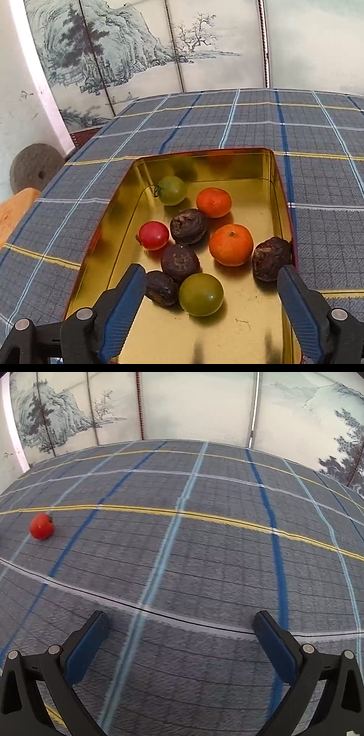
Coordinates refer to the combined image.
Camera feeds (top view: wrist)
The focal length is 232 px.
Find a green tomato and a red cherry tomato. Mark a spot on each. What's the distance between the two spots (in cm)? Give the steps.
Green tomato: at (202, 294), depth ≈ 16.5 cm
Red cherry tomato: at (154, 235), depth ≈ 22.2 cm
Gap in the image plane ≈ 6.2 cm
Depth gap = 22.2 - 16.5 = 5.7 cm
Straight-line distance = sqrt(gap in the image plane^2 + depth gap^2) = sqrt(6.2^2 + 5.7^2) = 8.4 cm
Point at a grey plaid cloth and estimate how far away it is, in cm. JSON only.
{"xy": [360, 238], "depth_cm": 20.8}
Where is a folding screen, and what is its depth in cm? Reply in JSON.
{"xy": [210, 27], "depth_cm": 78.1}
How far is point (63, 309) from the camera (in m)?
0.195
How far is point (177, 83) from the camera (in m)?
1.094
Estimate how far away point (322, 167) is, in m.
0.297
